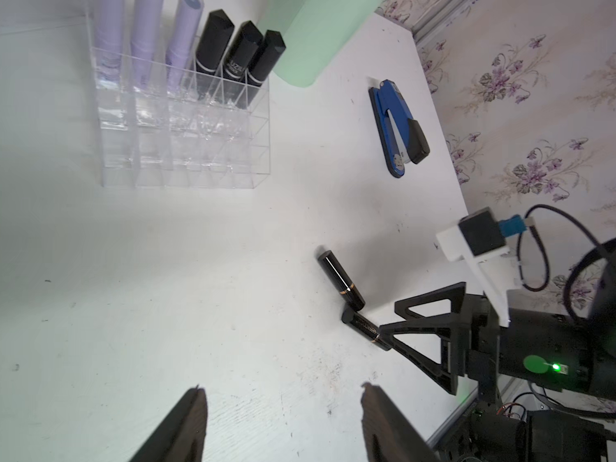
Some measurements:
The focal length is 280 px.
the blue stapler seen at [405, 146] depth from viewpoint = 0.455 metres.
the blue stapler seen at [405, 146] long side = 0.136 metres.
